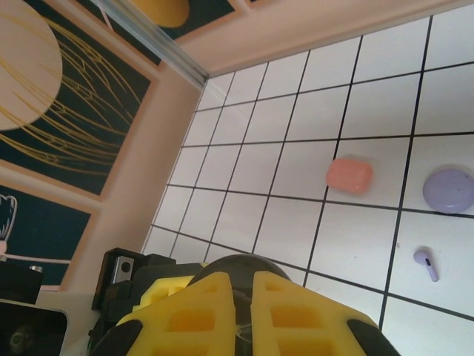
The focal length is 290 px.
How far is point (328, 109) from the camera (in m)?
0.479
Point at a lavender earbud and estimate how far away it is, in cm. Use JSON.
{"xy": [426, 262], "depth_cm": 30.4}
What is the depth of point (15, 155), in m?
0.543
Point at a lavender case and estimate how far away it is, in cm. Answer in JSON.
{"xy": [448, 190], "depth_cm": 31.1}
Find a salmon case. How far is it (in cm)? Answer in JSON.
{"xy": [348, 176], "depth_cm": 39.2}
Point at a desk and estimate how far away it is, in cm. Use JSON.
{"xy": [355, 97], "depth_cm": 45.3}
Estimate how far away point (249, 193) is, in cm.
51.9
